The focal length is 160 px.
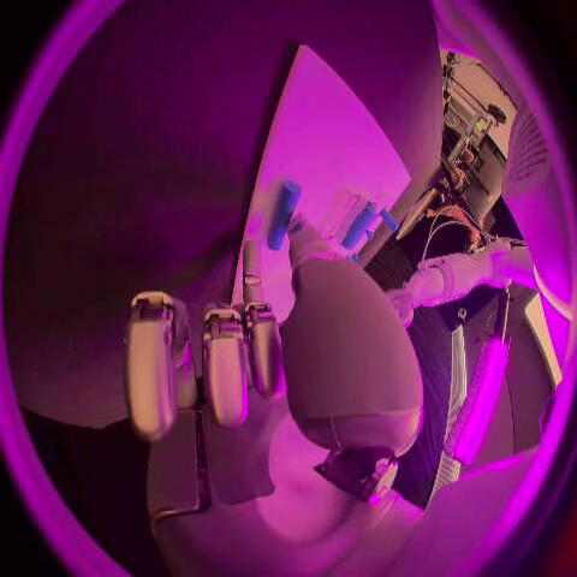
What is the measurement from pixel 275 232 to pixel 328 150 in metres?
0.073

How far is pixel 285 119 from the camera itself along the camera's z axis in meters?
0.079

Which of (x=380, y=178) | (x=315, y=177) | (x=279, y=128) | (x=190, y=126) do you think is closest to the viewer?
(x=190, y=126)

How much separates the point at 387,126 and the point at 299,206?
0.132m

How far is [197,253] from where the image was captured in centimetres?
11.6

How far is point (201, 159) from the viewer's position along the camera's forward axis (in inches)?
2.83

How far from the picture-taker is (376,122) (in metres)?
0.112

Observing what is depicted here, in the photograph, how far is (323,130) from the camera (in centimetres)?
9.7

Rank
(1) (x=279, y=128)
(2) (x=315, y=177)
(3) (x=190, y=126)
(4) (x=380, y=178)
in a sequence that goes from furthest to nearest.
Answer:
(4) (x=380, y=178)
(2) (x=315, y=177)
(1) (x=279, y=128)
(3) (x=190, y=126)

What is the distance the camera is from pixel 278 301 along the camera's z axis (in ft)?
0.887

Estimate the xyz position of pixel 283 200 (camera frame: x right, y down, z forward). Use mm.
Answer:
(-1, -51, 110)

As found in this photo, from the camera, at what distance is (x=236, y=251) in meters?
0.142

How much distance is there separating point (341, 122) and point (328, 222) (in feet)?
0.334

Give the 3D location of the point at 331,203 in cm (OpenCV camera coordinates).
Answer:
(5.3, -7.7, 16.9)

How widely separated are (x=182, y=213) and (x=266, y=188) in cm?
6.0

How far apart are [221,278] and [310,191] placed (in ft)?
0.359

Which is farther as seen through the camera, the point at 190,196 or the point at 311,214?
the point at 311,214

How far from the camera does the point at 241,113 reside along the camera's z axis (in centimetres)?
6.6

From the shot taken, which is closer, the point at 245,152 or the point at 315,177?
the point at 245,152

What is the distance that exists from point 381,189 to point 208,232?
261mm

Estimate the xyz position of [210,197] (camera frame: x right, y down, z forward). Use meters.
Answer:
(-0.048, -0.047, 0.093)

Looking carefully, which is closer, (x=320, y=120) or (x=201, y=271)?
(x=320, y=120)

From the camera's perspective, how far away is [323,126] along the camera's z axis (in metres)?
0.094
